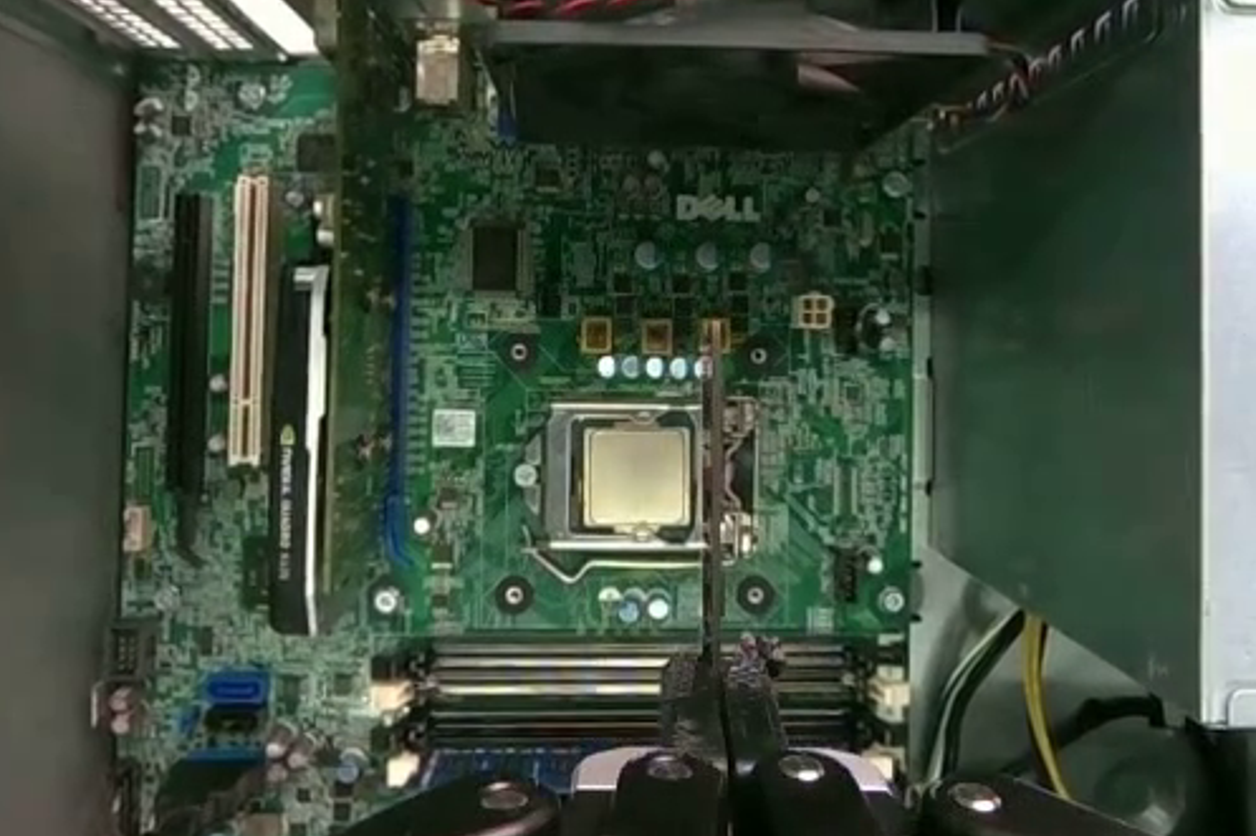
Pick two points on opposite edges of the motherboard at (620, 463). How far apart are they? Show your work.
Real size: about 24.3 cm
Edges: (129, 433), (911, 481)
Size in pixels = sqrt((911 - 129)^2 + (481 - 433)^2) = 783 px
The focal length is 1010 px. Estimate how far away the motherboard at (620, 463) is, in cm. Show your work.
Depth = focal length * real size / size in pixels = 1010 * 24.3 / 783 = 31.3 cm
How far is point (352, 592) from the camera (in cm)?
27.3
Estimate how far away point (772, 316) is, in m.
0.32
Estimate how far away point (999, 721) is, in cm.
32.7
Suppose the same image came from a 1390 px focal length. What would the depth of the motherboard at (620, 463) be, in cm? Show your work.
Depth = focal length * real size / size in pixels = 1390 * 24.3 / 783 = 43.1 cm
